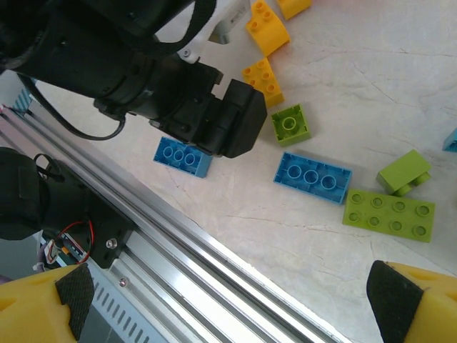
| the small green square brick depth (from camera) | 28.2 centimeters |
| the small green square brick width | 3.2 centimeters |
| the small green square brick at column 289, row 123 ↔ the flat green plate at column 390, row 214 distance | 12.2 centimeters |
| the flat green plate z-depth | 22.6 centimeters |
